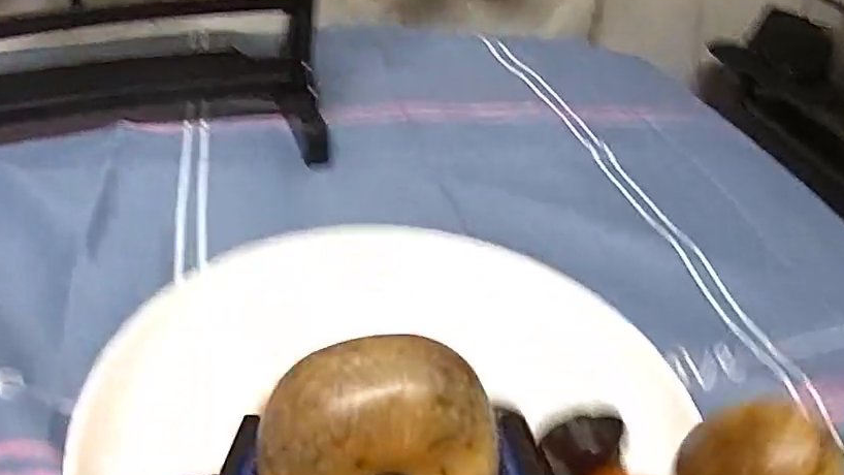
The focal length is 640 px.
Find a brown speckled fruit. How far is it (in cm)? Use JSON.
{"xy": [380, 455], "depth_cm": 9.4}
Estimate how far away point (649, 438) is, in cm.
25.4
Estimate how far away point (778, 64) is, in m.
1.040
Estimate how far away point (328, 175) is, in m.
0.443
